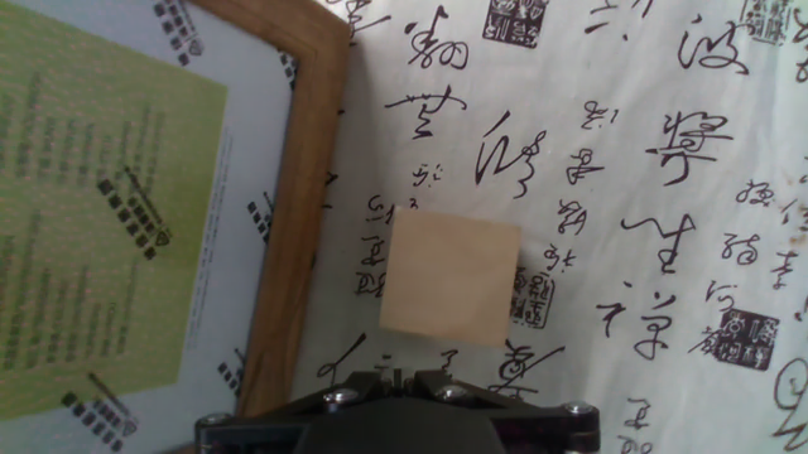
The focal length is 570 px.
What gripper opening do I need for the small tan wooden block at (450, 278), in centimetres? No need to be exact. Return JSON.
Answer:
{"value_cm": 6}
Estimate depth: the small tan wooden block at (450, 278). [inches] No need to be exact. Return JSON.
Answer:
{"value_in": 11}
